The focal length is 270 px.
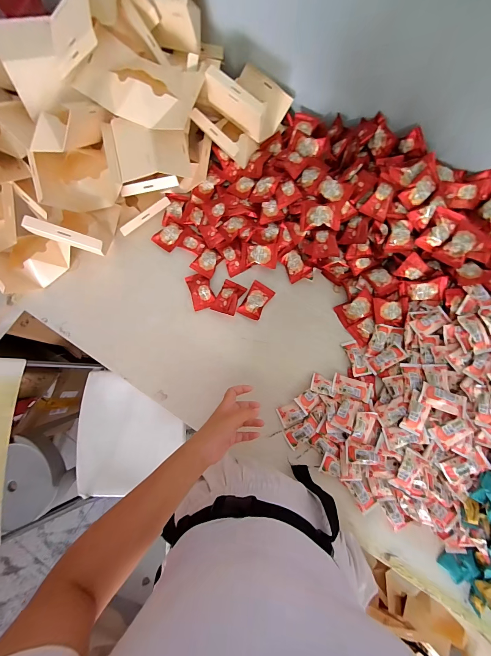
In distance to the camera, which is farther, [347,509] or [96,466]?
[96,466]

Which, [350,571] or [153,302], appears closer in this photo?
[350,571]

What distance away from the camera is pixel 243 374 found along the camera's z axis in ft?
1.866

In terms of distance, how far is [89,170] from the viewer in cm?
56.0

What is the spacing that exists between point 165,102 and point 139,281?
1.116 ft

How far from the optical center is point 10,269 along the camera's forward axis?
1.878ft

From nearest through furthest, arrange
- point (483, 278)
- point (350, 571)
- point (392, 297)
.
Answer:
point (350, 571), point (483, 278), point (392, 297)

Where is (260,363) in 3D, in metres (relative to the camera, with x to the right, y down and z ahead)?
(0.032, 0.074, 0.569)

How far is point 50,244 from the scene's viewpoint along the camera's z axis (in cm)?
59.8

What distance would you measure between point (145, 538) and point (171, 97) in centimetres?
69.9

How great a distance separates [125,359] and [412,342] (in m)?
0.598

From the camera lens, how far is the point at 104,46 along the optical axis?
1.619 feet

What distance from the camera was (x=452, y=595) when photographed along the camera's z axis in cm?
48.2

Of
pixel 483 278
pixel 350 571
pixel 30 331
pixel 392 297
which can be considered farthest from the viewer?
pixel 30 331

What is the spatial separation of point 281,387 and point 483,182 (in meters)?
0.542

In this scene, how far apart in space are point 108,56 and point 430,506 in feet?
3.324

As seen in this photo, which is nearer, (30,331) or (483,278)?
(483,278)

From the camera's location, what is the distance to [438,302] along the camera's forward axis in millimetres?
548

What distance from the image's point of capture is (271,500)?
1.240 feet

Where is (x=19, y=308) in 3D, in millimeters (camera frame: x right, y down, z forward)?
(-527, -46, 629)

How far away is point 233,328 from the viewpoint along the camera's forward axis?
58.2 centimetres

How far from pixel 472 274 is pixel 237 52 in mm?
661

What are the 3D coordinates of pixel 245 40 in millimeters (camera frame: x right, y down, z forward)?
(0, -594, 557)
